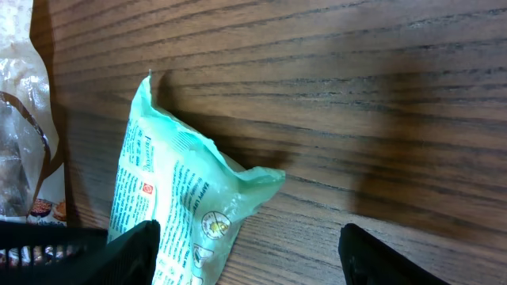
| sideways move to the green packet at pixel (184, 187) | 2.9 centimetres to the left |
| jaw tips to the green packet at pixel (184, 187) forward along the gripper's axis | 2.0 centimetres |
